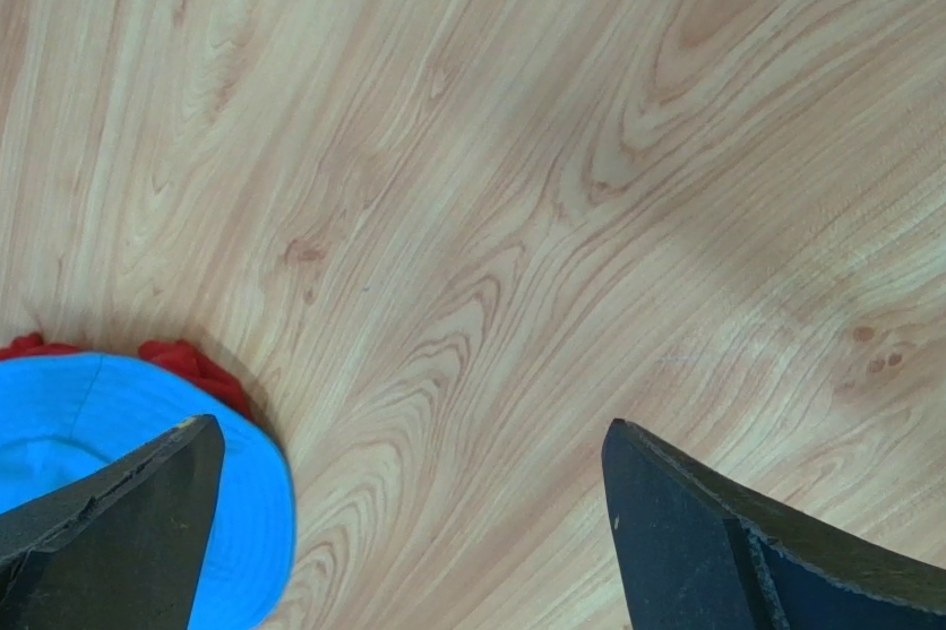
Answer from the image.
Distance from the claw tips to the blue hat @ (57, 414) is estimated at 30.0 centimetres.
